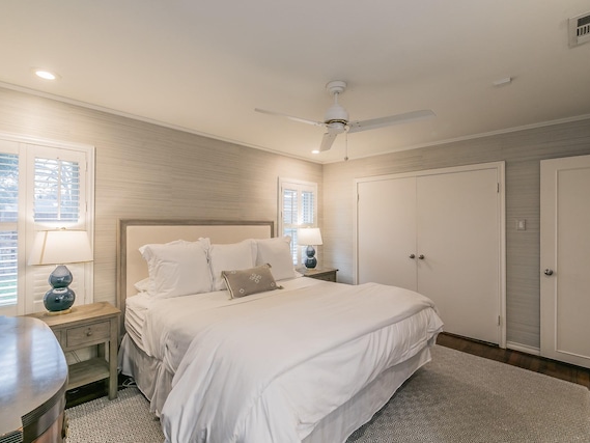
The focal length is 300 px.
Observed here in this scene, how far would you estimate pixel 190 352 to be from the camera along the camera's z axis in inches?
68.6

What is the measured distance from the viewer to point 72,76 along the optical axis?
2.19 metres

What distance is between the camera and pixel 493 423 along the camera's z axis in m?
2.17

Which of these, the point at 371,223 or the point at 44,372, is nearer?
the point at 44,372

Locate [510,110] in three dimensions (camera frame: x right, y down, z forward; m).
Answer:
(2.09, -1.08, 2.93)

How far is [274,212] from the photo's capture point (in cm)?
442

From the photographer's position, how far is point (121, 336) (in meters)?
2.84

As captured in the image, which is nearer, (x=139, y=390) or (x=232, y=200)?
(x=139, y=390)

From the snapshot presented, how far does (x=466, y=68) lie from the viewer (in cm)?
213

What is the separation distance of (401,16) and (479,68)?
0.92 meters

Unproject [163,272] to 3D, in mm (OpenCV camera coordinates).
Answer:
(-1183, 455, 2616)

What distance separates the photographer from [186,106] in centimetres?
277

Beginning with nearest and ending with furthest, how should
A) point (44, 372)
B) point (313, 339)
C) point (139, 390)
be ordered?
point (44, 372) < point (313, 339) < point (139, 390)

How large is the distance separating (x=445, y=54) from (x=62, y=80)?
2802mm

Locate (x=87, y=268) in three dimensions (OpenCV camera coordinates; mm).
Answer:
(-1907, 429, 2665)

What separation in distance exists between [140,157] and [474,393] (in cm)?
383

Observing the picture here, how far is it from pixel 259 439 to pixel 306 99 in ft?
7.95

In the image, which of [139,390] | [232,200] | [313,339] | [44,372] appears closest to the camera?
[44,372]

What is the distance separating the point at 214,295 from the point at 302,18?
2226 millimetres

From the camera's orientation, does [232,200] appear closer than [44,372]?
No

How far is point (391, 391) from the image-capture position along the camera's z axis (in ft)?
7.66

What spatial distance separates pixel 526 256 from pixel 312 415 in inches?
127

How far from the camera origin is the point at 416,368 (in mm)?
2670
